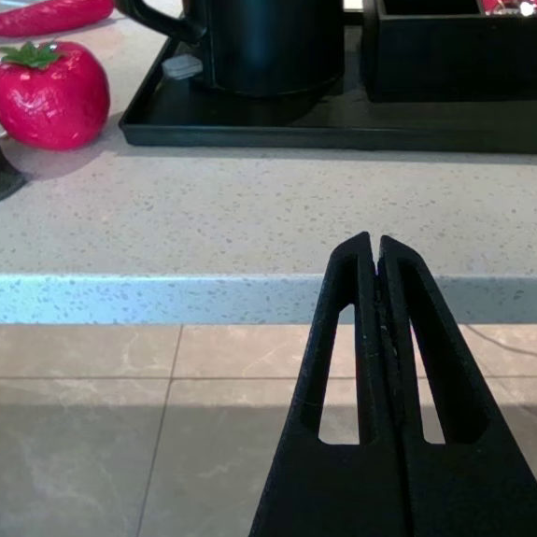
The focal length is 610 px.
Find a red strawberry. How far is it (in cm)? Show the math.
Location: (46, 81)
Edges: (46, 44), (49, 149)
Size in pixels = sqrt((49 - 46)^2 + (149 - 44)^2) = 105 px
Actual size ≈ 6.9 cm
Distance = focal length * actual size / size in pixels = 610 * 6.9 / 105 = 40.1 cm
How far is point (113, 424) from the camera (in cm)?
136.9
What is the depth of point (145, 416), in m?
1.385
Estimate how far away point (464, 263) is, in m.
0.355
